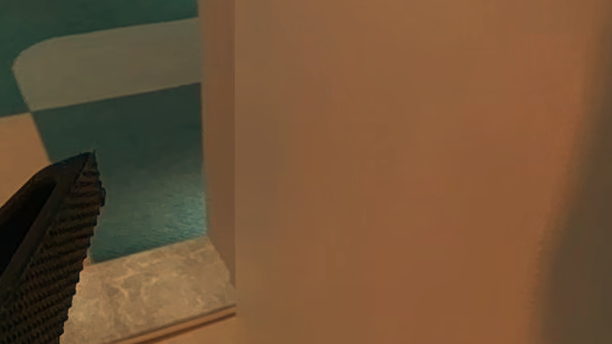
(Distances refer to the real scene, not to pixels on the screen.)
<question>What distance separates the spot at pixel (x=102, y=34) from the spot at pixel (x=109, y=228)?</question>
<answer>3.4 ft.</answer>
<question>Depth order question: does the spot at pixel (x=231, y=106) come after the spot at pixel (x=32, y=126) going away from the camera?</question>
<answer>No.</answer>
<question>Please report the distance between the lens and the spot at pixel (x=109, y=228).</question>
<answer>5.1 ft.</answer>
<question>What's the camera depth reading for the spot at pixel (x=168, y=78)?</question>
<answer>7.1 ft.</answer>
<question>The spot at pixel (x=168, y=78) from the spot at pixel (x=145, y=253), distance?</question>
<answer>2.7 ft.</answer>
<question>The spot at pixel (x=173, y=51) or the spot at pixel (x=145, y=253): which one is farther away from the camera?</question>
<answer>The spot at pixel (x=173, y=51).</answer>
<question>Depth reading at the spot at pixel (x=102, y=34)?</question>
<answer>7.8 ft.</answer>
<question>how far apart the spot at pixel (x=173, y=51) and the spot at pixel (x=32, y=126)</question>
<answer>1.9 ft.</answer>
